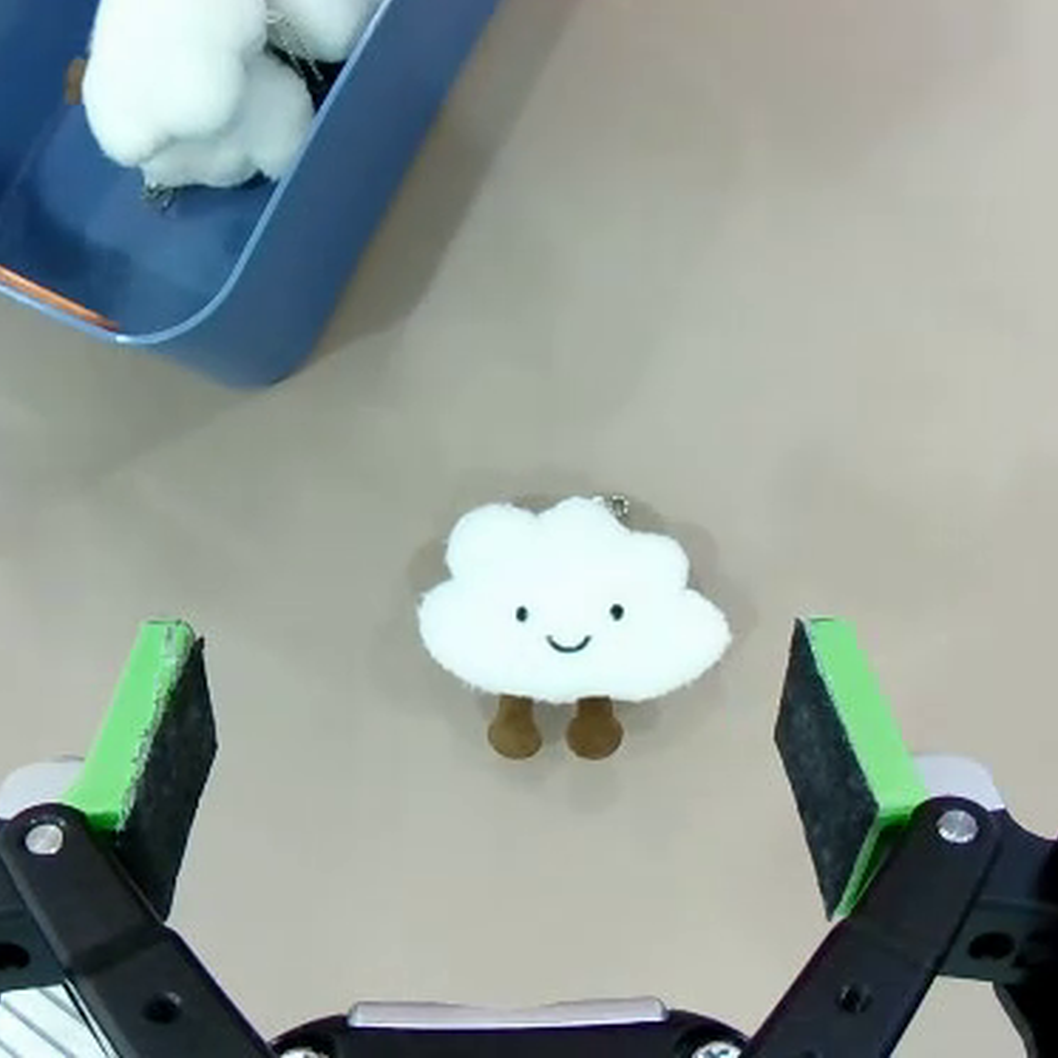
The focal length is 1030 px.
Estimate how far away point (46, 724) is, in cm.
40.7
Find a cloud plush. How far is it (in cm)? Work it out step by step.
Position in the image: (574, 605)
Edge pixels: (466, 684), (675, 542)
Size in pixels = √((675 - 466)² + (684 - 542)²) = 253 px
Physical size ≈ 8.6 cm
Distance from the camera = focal length · physical size / size in pixels = 1030 · 8.6 / 253 = 35.0 cm
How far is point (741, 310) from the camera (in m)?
0.388
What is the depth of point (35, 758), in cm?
40.5
